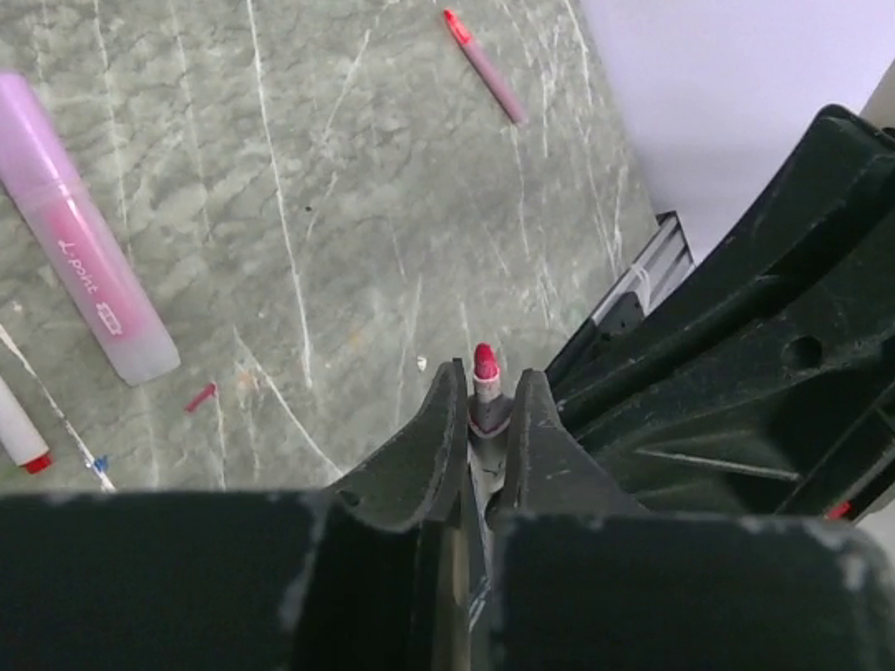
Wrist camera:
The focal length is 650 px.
The TCP must translate sideways to align with the highlighter at column 38, row 176, by 16.7 centimeters to the left.
Seen from the wrist camera, the red cap at column 42, row 463 is offset from the fingertips by 16.3 centimeters to the left.
Depth-wise, along the approach, the red cap at column 42, row 463 lies in front of the fingers by 1.6 centimeters.
The pen at column 499, row 86 is located 40.3 centimeters from the end effector's fingertips.
